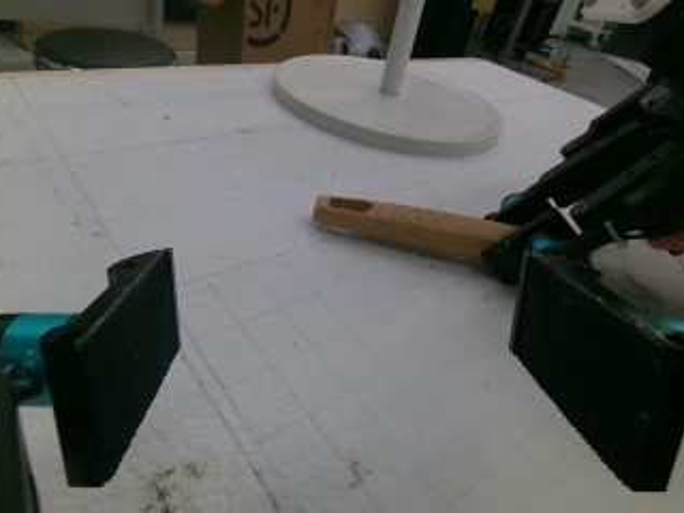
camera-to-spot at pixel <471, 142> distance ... 38 cm
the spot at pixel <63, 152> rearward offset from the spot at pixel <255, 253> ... 4 cm
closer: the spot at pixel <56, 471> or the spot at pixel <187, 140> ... the spot at pixel <56, 471>
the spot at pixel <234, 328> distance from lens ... 18 cm
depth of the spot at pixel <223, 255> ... 22 cm
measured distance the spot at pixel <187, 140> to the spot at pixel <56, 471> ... 24 cm
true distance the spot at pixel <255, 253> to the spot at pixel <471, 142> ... 23 cm
